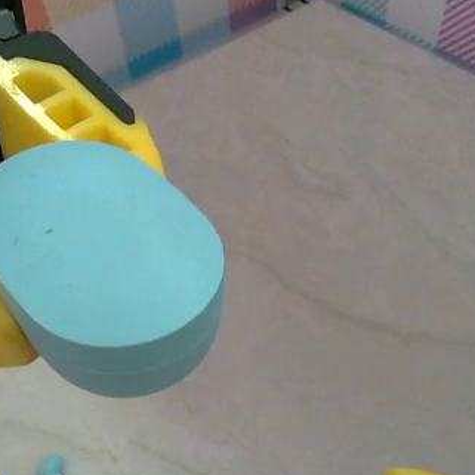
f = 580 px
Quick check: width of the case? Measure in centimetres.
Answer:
4
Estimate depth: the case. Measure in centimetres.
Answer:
10
